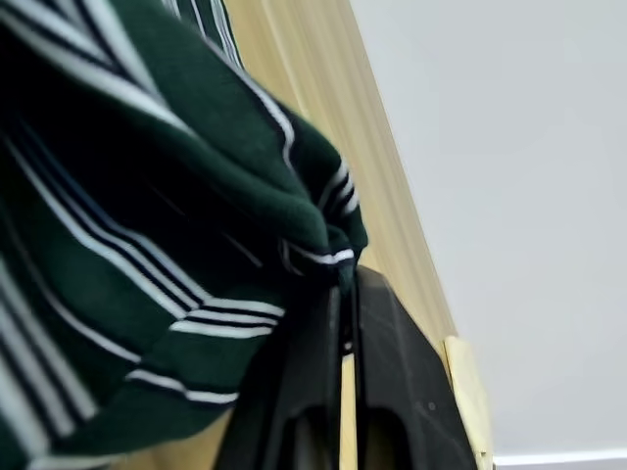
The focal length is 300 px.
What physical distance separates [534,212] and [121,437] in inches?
23.68

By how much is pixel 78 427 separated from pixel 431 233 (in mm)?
571

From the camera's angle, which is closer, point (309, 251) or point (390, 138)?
point (309, 251)

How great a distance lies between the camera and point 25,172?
9.0cm

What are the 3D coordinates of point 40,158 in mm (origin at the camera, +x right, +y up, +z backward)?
(-85, 29, -91)

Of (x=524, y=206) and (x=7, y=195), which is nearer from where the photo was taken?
(x=7, y=195)

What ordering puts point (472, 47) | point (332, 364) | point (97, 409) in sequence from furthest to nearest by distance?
point (472, 47) > point (97, 409) > point (332, 364)

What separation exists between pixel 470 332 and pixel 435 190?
0.30m

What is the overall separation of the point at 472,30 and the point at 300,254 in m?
0.56

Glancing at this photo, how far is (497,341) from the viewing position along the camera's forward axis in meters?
0.60

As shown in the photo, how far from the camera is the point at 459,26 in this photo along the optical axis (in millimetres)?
458

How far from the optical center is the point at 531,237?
51.1 cm

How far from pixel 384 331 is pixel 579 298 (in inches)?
25.37

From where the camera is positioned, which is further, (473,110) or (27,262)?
(473,110)

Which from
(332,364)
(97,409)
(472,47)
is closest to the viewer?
(332,364)

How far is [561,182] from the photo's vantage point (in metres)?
0.47

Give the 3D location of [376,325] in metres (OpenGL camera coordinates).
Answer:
(0.013, -0.016, -0.065)

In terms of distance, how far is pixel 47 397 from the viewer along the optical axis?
7.8 cm

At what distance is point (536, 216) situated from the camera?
49.8 cm

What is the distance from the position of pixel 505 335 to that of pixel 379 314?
0.65m

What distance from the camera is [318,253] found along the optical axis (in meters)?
0.08

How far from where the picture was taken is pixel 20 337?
0.08 metres

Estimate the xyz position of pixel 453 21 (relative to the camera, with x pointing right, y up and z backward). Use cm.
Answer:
(21.2, 36.0, -46.0)
